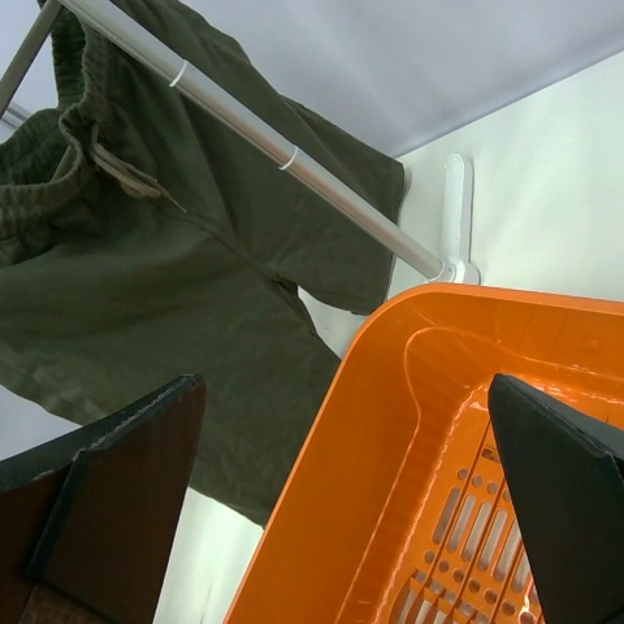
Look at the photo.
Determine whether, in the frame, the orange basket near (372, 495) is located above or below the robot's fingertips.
below
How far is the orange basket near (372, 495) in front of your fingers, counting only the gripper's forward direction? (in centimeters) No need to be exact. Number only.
8
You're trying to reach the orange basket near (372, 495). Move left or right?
right
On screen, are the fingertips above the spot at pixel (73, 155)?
no
